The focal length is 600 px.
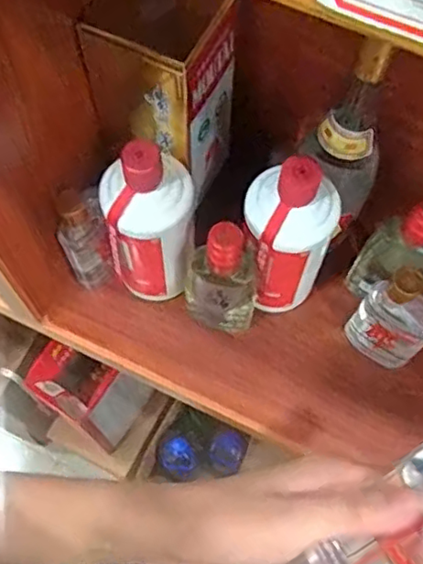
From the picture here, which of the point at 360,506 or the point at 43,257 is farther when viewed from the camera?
the point at 43,257

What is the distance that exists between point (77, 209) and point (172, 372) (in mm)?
182

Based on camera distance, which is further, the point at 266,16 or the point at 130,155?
the point at 266,16

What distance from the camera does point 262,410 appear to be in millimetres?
551

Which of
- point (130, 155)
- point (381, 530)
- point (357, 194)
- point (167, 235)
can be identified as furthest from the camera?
point (357, 194)

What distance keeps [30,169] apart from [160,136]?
108 mm

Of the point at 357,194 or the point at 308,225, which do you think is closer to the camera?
the point at 308,225

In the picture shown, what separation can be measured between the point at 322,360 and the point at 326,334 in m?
0.029

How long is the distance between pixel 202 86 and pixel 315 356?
0.270 m

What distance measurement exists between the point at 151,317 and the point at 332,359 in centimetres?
18.2

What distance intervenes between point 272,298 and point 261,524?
0.310m

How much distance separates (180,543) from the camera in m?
0.280

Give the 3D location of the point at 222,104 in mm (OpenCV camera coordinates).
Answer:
(10, -150, 527)

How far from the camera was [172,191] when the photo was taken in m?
0.478

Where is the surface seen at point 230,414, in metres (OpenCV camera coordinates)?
(0.017, 0.123, 0.548)

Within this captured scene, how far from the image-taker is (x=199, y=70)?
1.476 feet

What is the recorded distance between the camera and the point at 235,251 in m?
0.462

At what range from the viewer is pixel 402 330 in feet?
1.733

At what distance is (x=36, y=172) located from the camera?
49.5cm

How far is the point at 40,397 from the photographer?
1.073 m

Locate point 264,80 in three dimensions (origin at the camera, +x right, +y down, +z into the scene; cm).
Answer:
(4.8, -18.1, 56.0)

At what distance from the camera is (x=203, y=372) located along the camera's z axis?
0.575 metres

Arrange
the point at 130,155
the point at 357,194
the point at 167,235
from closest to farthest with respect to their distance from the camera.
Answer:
1. the point at 130,155
2. the point at 167,235
3. the point at 357,194
